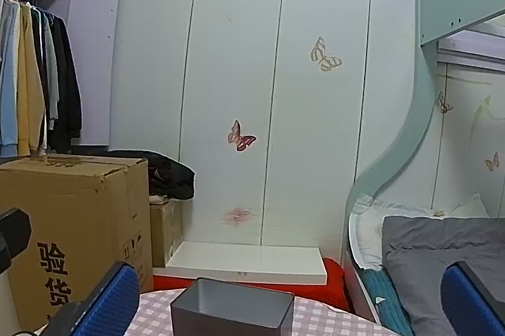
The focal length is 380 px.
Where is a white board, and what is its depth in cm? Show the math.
Location: (315, 130)
Edge pixels: (273, 94), (361, 101)
Size in the image = sqrt((361 - 273)^2 + (101 - 94)^2) = 88 px
True size ≈ 38.3 cm
Depth = focal length * true size / size in the image = 380 * 38.3 / 88 = 165.4 cm
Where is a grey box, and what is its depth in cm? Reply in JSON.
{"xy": [227, 321], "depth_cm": 40.6}
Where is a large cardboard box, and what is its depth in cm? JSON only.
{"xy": [166, 217], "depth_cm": 137.2}
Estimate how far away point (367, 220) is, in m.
1.56
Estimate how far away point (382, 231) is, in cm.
146.3
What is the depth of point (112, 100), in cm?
156.9
